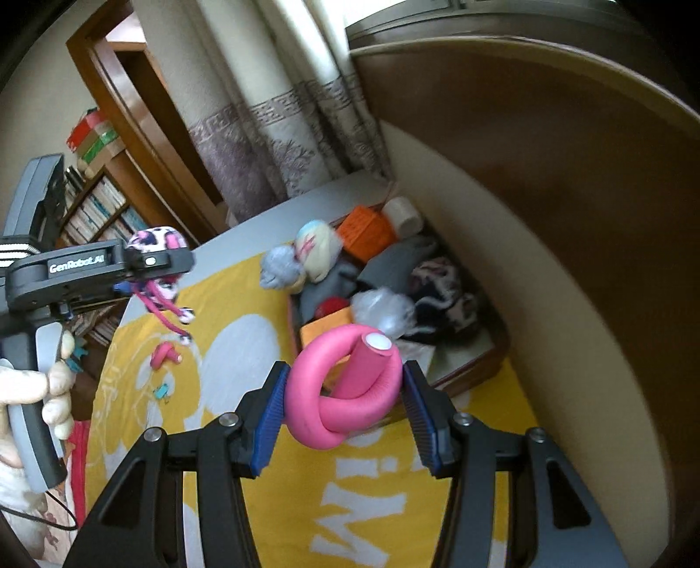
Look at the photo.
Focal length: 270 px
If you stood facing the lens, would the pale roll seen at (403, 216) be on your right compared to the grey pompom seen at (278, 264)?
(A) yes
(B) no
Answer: B
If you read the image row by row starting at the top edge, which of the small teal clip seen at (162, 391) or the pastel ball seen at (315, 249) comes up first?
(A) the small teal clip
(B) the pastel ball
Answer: B
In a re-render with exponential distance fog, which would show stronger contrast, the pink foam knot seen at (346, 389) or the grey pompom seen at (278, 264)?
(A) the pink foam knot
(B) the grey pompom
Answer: A
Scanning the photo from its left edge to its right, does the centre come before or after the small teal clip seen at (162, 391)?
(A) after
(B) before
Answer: A
